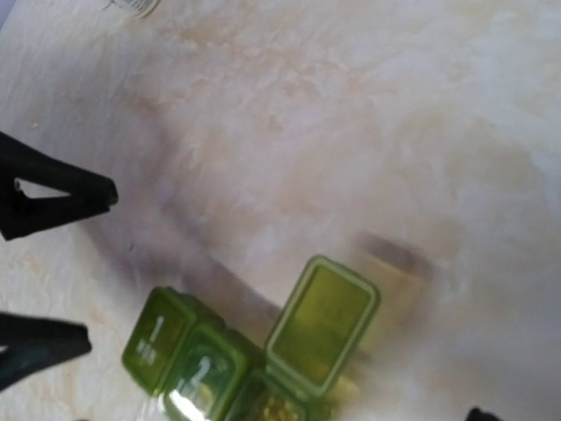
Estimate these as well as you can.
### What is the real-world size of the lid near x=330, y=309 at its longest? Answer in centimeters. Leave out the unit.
4

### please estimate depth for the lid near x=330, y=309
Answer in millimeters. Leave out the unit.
141

